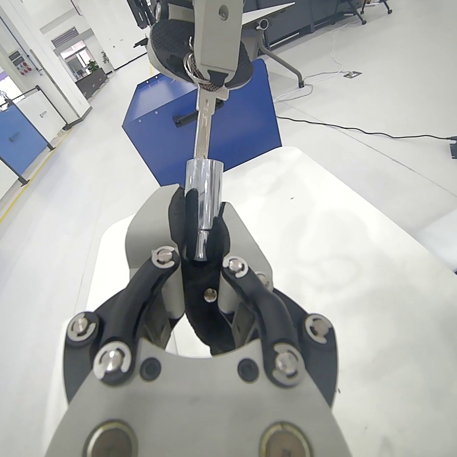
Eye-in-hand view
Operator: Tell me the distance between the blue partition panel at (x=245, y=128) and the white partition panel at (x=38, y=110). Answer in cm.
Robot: 597.3 cm
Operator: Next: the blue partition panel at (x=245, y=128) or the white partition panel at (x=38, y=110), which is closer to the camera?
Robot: The blue partition panel
